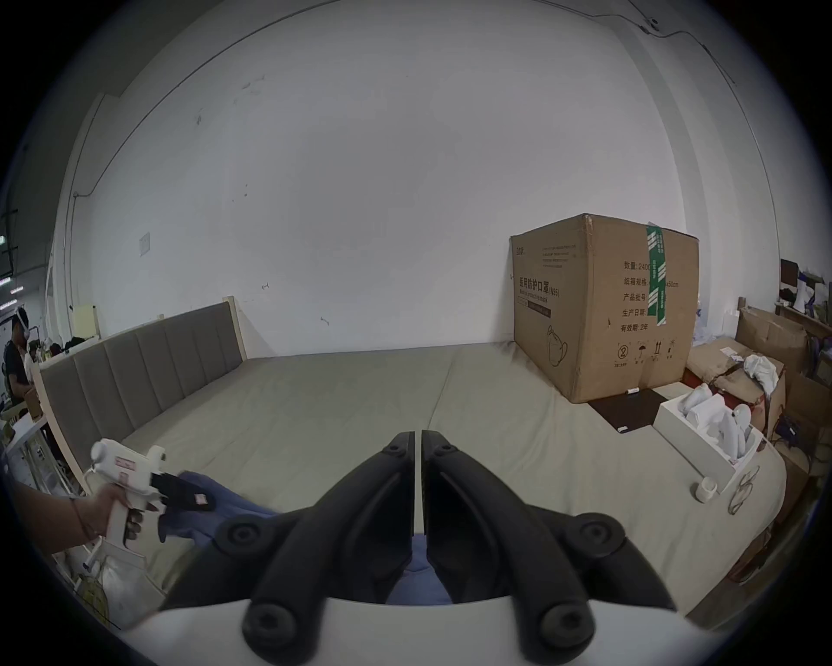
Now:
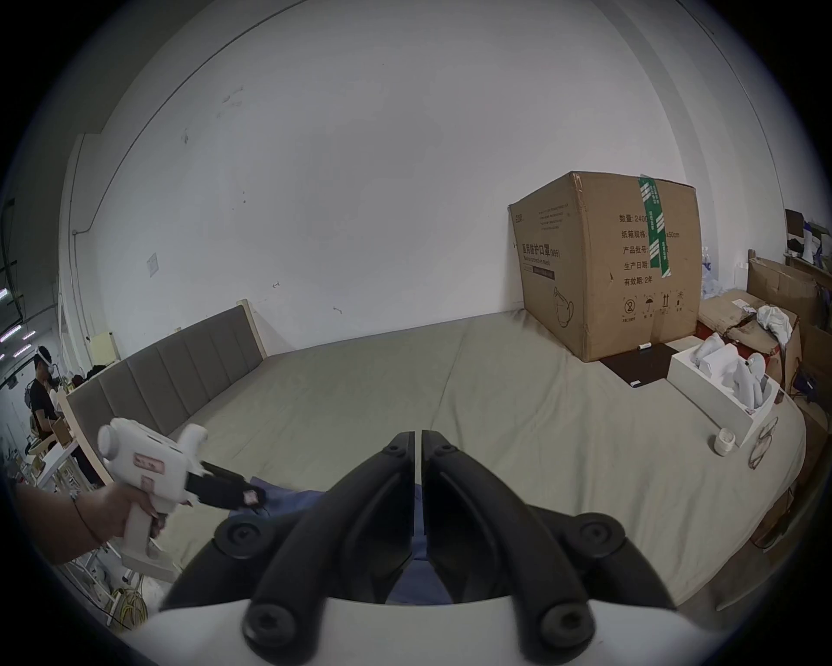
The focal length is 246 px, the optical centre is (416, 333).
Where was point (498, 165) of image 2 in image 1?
[506, 195]
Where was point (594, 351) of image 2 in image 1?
[583, 393]
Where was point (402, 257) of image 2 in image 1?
[398, 276]
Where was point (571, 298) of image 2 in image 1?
[566, 339]
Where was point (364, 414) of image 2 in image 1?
[345, 437]
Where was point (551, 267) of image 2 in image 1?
[548, 305]
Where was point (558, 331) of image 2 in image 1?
[548, 368]
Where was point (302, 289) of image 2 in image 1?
[291, 295]
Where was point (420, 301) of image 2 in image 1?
[410, 323]
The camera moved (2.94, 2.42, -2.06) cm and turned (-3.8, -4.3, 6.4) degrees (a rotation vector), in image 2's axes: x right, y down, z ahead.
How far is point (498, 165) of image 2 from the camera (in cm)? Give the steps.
Same point in image 1: (506, 195)
Lens distortion: too large to triangulate
Depth ≈ 91.8 cm
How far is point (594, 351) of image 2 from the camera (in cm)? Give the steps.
Same point in image 1: (583, 393)
Lens distortion: too large to triangulate
Depth ≈ 55.7 cm
